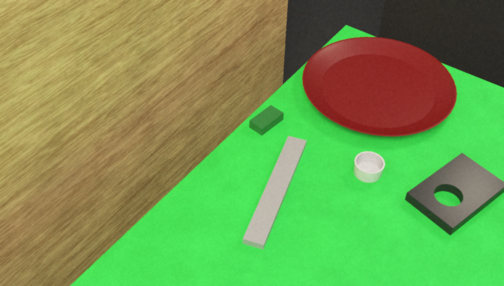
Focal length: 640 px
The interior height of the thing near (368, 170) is 2.1 cm.
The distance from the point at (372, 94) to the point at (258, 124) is 22.7 cm.
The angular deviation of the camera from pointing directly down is 45 degrees.
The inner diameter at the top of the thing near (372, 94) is 26.8 cm.
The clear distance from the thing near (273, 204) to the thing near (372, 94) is 6.0 cm.
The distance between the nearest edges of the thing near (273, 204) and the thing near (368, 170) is 8.6 cm.
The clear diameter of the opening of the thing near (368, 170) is 4.3 cm.
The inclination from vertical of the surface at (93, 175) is 0 degrees.
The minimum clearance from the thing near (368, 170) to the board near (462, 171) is 5.2 cm.
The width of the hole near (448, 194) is 4.4 cm.
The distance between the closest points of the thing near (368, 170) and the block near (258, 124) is 15.4 cm.
